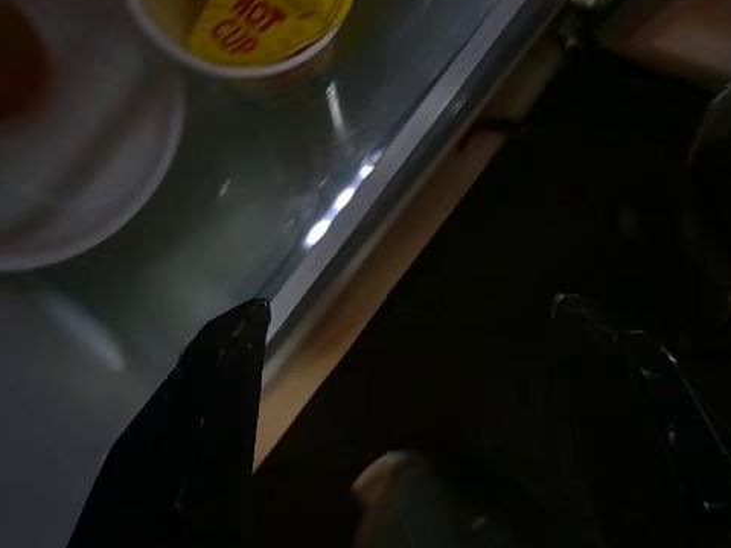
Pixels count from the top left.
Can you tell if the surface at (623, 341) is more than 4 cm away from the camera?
yes
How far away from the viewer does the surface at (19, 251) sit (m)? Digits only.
0.256
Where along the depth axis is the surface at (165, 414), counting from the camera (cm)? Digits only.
7.8
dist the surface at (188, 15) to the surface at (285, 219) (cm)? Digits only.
10.7
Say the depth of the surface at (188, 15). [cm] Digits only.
23.0
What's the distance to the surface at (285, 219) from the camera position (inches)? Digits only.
12.1
